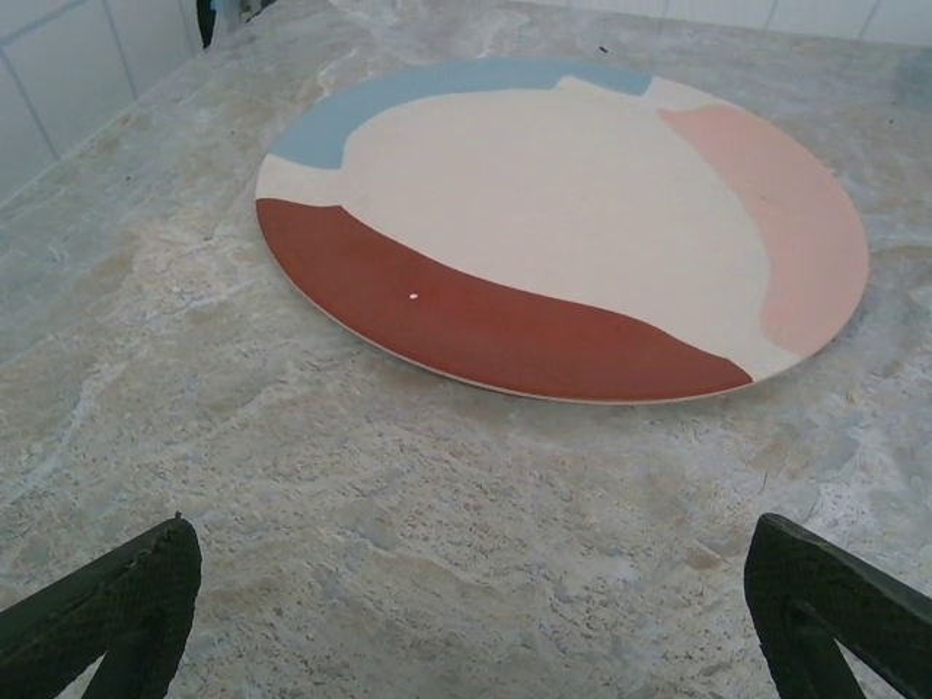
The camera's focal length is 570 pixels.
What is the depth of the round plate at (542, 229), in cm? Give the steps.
Real span ≈ 23.9 cm
Opposite edges: (256, 205), (866, 255)
Span in pixels = √((866 - 256)² + (255 - 205)²) = 612 px
Depth = focal length × real span / span in pixels = 570 × 23.9 / 612 = 22.3 cm
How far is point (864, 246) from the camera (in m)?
0.224
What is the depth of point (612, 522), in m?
0.148
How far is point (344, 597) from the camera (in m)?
0.132
